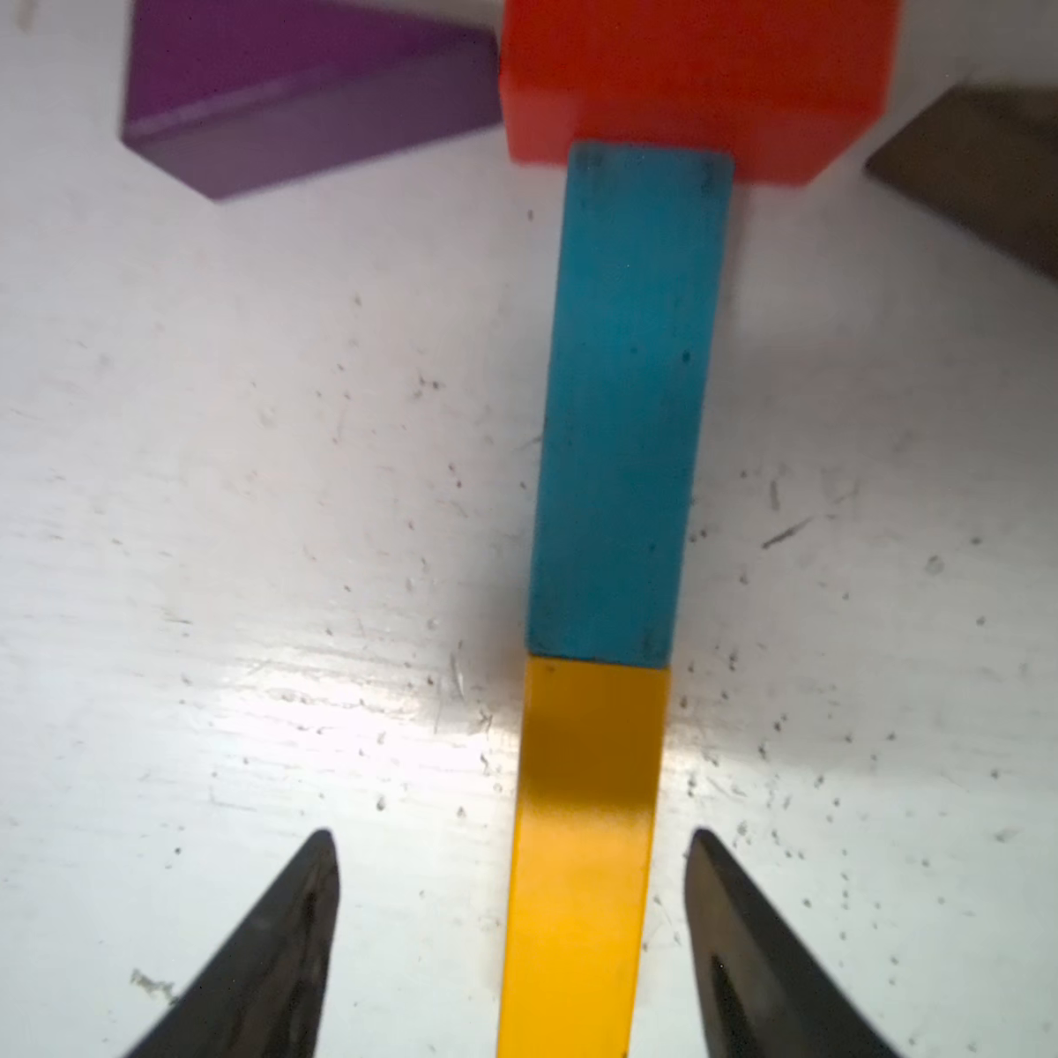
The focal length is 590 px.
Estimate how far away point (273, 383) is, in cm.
12.9
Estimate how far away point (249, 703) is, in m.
0.14
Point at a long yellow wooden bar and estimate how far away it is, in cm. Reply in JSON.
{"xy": [588, 826], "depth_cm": 12.4}
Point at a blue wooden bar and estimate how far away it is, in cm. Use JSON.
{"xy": [629, 404], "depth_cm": 11.3}
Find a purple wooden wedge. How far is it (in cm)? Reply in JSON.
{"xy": [302, 93], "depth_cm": 9.7}
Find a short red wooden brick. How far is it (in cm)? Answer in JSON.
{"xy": [696, 73], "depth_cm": 9.1}
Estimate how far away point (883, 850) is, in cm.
13.6
